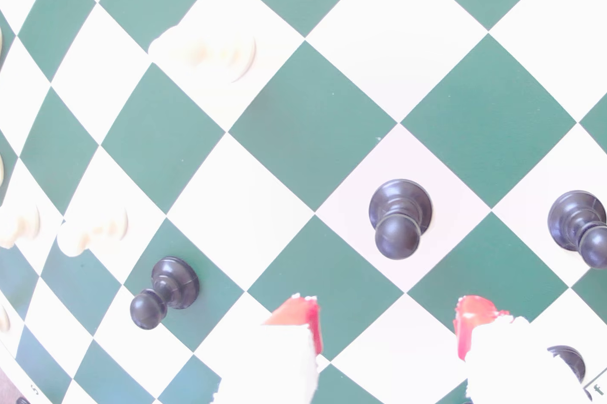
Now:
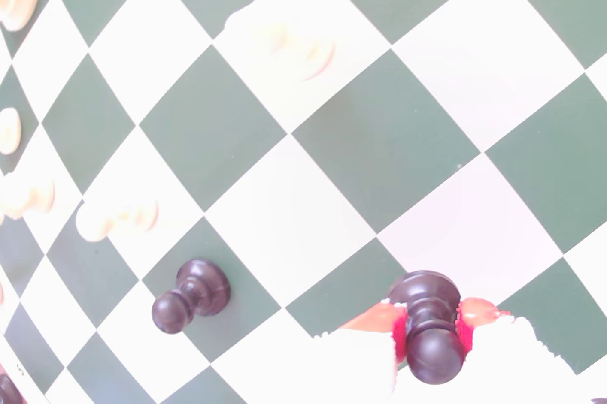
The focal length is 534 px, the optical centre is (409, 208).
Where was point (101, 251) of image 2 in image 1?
[86, 265]
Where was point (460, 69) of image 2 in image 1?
[368, 51]
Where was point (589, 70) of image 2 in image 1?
[492, 30]
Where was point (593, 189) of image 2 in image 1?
[512, 143]
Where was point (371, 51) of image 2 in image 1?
[287, 45]
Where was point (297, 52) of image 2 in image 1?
[216, 62]
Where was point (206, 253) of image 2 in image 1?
[174, 251]
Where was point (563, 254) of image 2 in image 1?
[491, 209]
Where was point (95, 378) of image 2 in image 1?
[98, 382]
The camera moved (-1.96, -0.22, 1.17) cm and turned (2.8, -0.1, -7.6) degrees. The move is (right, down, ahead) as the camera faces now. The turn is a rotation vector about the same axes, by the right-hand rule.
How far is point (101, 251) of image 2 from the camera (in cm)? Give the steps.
Same point in image 1: (86, 265)
Lens distortion: too large to triangulate
Estimated depth ≈ 15.5 cm
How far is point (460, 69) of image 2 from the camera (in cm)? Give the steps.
Same point in image 1: (368, 51)
Lens distortion: too large to triangulate
Estimated depth ≈ 13.7 cm
